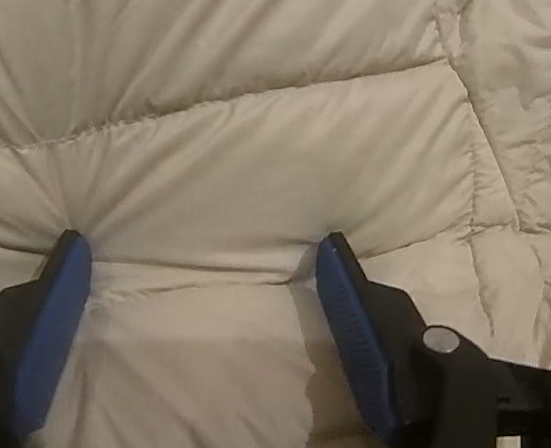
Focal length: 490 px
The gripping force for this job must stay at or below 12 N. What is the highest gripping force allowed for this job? The highest gripping force allowed is 12 N.
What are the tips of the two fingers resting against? Pale stitched fabric
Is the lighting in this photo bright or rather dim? Rather dim
depth from camera for the point at (171, 240)
No need to be exact. Looks like 10 cm.
How far are the beige puffer jacket at pixel (177, 51) and the point at (298, 287) from each other? No need to be exact. The distance is about 6 cm.
how far away is the point at (124, 255) from the camera in this shot
No need to be exact. Estimated at 10 cm.
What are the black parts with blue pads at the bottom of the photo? Gripper fingers
